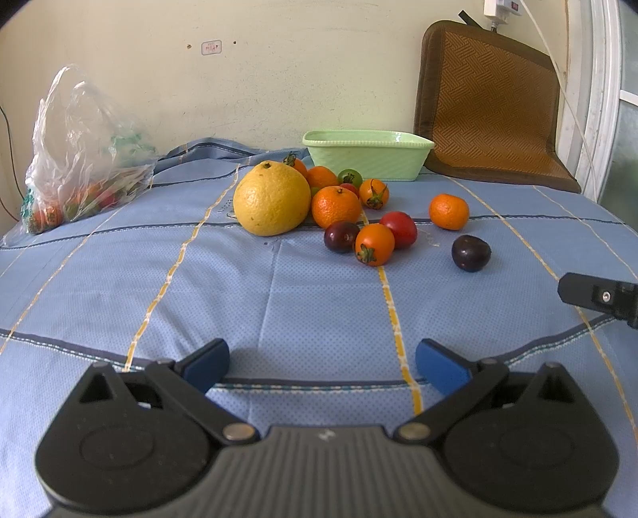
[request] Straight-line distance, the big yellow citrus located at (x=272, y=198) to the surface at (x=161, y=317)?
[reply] 4.7 inches
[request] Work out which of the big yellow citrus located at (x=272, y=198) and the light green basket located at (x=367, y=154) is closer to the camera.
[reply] The big yellow citrus
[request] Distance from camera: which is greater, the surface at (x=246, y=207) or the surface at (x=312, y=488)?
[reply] The surface at (x=246, y=207)
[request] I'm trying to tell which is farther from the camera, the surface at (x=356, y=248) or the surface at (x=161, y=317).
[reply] The surface at (x=356, y=248)
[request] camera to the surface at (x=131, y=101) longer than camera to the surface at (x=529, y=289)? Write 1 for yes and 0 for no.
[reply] 1
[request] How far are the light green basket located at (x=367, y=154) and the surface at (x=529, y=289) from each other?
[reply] 9.5 inches
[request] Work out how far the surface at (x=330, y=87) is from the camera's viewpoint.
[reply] 16.6 inches
